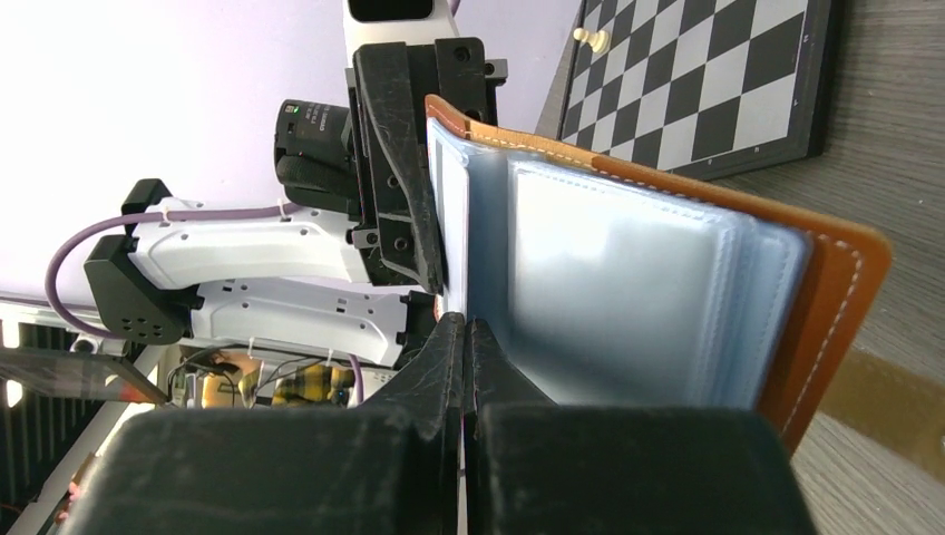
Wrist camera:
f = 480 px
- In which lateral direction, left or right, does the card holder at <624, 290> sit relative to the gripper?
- right
